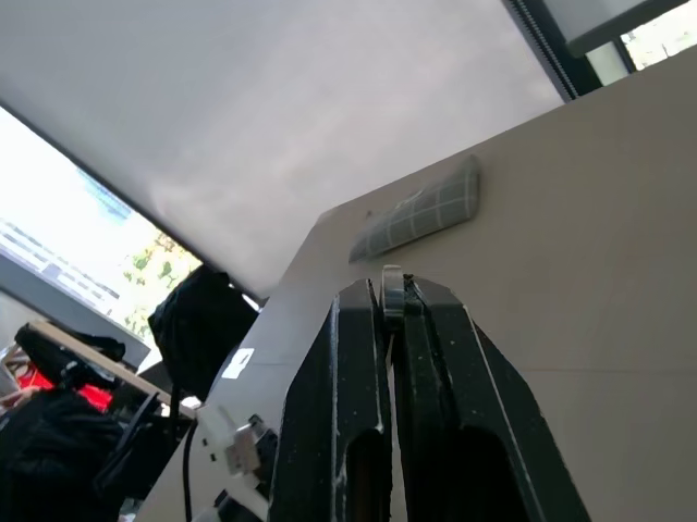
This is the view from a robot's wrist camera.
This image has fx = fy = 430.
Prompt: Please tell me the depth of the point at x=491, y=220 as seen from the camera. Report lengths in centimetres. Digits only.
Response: 51.2

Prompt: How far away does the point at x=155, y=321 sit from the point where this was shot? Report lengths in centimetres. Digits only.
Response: 139.0

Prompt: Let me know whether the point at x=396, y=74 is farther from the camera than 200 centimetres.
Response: no

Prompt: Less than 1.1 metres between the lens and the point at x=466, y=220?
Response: yes

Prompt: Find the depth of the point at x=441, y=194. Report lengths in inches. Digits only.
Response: 22.5

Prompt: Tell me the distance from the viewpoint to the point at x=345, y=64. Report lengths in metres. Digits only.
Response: 0.884

